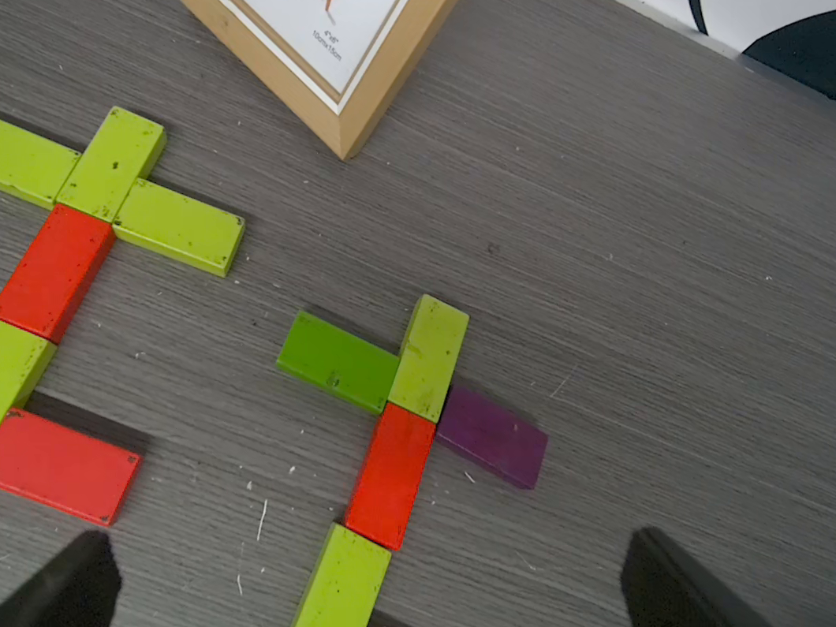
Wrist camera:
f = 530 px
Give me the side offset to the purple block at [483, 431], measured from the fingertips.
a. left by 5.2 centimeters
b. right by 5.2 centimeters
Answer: b
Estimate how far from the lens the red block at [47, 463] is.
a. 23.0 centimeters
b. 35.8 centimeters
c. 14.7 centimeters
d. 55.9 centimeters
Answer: a
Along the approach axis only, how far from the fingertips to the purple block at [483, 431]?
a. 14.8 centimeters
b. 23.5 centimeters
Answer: a
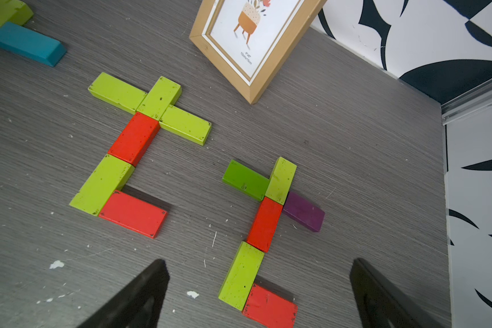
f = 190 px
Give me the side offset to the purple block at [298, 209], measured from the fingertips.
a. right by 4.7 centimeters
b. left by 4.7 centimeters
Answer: a
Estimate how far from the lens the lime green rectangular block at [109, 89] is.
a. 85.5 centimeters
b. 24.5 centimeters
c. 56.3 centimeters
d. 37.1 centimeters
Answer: b
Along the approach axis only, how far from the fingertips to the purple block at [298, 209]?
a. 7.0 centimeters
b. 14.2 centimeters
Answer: b
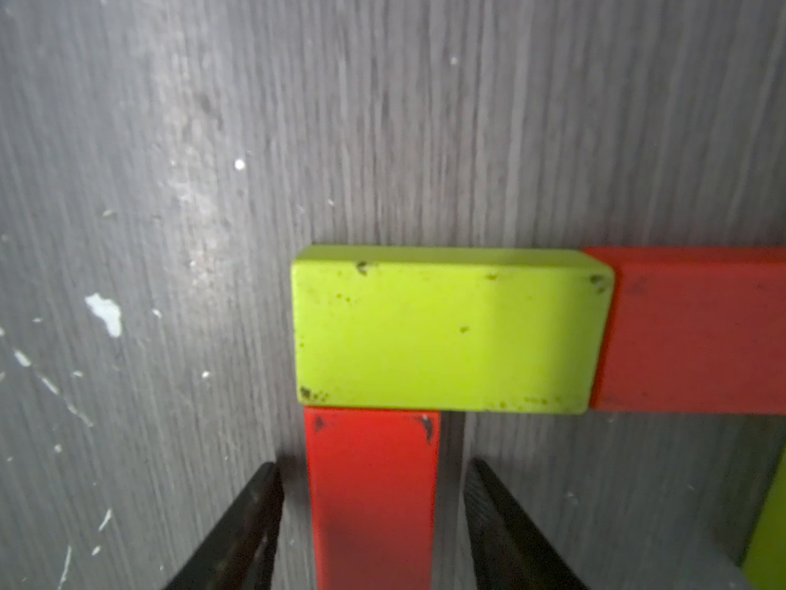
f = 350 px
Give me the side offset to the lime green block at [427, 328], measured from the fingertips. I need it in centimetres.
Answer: Right by 0.8 centimeters
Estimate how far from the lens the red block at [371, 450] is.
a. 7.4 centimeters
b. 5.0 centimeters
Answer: a
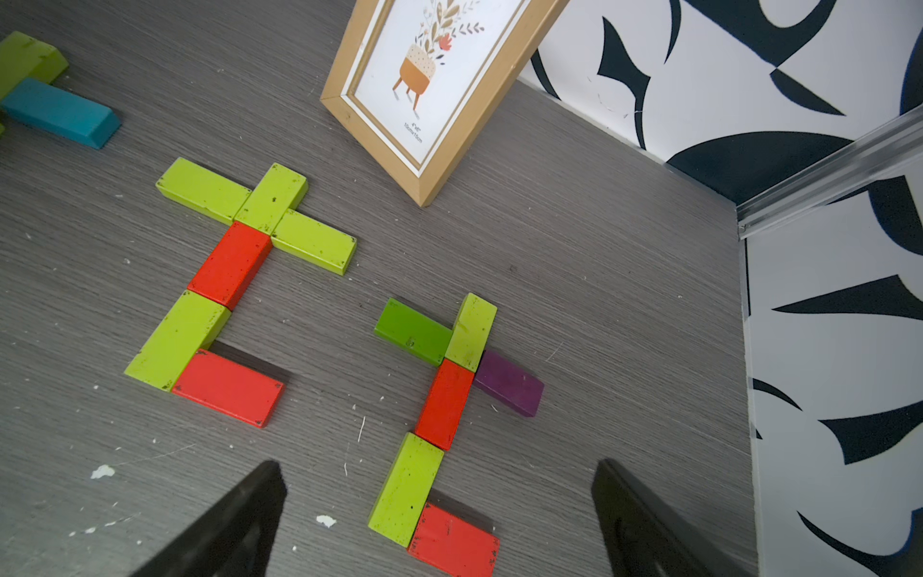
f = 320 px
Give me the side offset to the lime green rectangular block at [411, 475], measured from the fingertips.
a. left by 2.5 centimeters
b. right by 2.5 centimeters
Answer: a
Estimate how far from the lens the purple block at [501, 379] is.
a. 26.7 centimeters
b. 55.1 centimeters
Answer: a
